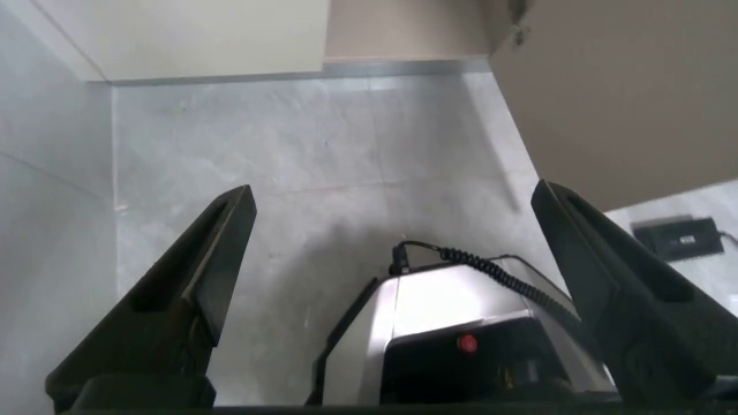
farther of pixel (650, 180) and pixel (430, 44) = pixel (430, 44)
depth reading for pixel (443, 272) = 569 mm
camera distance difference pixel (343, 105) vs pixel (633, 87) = 338 mm
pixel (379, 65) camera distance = 796 mm
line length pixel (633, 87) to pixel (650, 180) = 136 mm
